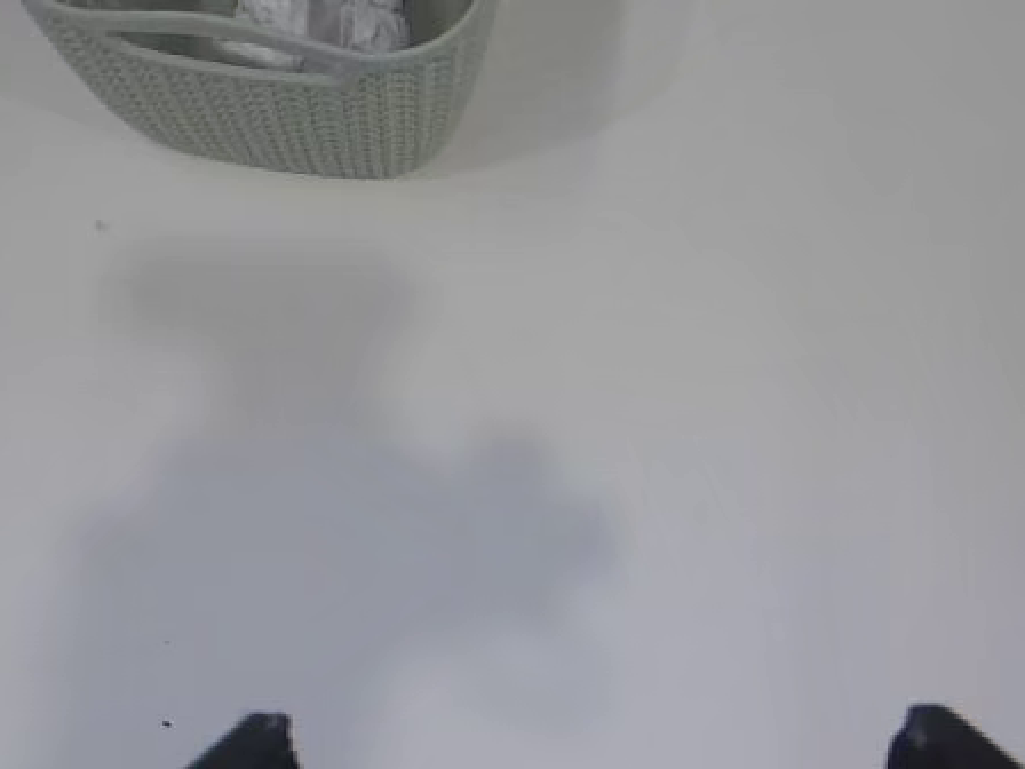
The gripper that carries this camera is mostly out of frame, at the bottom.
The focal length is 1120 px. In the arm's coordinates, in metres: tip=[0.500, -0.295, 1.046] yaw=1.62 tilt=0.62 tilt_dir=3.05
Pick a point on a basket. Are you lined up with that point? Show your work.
Basket: at (275, 92)
Spot straight below the gripper: (501, 721)
Gap right in the picture ≈ -0.073 m
Gap up in the picture ≈ 0.196 m
Picture right, in the arm's axes = (cos(yaw), sin(yaw)) = (cos(1.62), sin(1.62)) = (-0.049, 0.999)
Picture up, in the arm's axes = (-sin(yaw), cos(yaw)) = (-0.999, -0.049)
Move = gap right × picture right + gap up × picture up = -0.073 × (-0.049, 0.999) + 0.196 × (-0.999, -0.049) = (-0.192, -0.083) m
Target = tip + move = (0.500, -0.295) + (-0.192, -0.083) = (0.308, -0.378) m
Distance to move = √((-0.192)² + (-0.083)²) = 0.209 m
Lined up (within 0.02 m)? 0.209 ≥ 0.02, so no
